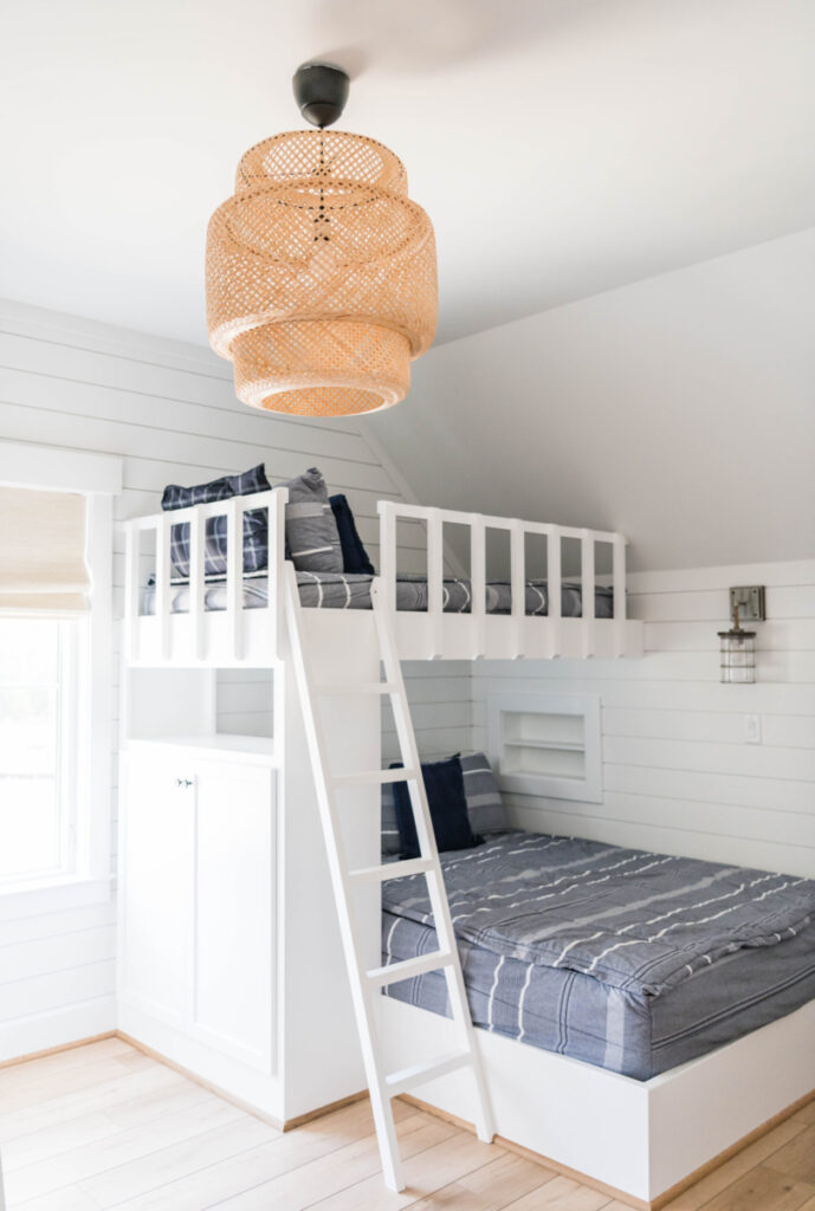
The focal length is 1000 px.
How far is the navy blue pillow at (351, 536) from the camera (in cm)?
325.6
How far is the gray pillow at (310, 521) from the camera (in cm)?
292.8
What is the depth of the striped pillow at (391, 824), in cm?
381.6
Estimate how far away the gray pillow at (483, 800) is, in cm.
425.4
